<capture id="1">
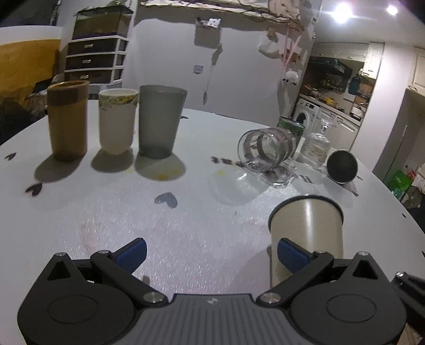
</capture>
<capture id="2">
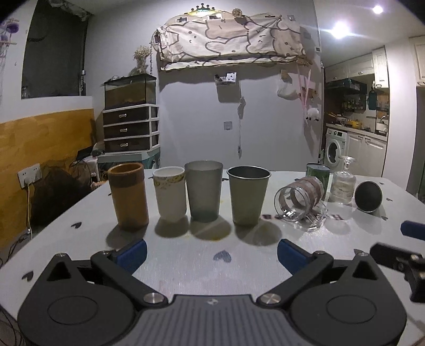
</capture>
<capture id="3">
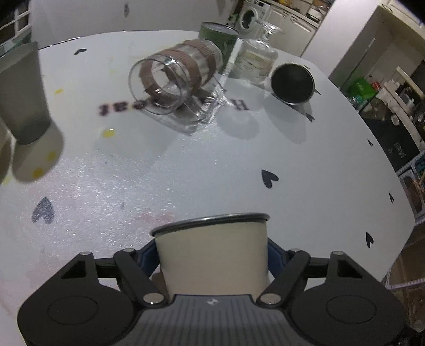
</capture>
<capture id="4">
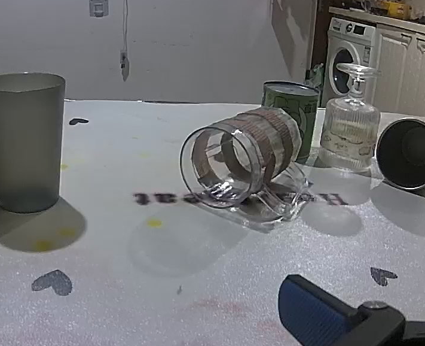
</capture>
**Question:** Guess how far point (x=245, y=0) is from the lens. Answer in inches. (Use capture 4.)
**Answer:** about 48.4 inches

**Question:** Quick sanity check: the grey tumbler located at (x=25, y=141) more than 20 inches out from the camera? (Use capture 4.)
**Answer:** no

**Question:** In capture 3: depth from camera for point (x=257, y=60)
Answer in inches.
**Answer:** about 11.1 inches

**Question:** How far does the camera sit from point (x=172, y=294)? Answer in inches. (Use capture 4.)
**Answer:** about 11.1 inches

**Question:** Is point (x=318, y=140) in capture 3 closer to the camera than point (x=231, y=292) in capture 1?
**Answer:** no

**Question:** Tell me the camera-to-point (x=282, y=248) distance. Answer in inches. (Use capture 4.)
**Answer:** about 13.8 inches

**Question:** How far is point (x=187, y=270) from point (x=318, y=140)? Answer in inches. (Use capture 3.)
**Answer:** about 12.2 inches

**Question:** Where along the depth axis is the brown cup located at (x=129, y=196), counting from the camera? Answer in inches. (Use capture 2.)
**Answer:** about 12.9 inches

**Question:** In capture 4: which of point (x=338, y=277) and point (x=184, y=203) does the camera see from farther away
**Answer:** point (x=184, y=203)

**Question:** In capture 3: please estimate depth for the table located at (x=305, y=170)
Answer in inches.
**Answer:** about 9.9 inches

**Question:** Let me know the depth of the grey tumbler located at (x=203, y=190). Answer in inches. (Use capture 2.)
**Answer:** about 14.1 inches

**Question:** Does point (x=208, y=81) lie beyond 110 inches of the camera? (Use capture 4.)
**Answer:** no

